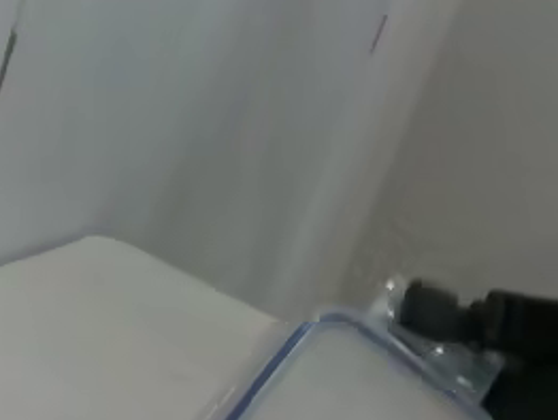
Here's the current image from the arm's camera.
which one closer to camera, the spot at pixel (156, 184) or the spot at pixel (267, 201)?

spot at pixel (156, 184)

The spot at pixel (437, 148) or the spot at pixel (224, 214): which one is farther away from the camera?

spot at pixel (437, 148)

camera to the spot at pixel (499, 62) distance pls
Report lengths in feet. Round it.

6

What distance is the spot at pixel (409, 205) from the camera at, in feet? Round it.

6

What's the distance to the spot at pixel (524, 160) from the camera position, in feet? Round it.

6

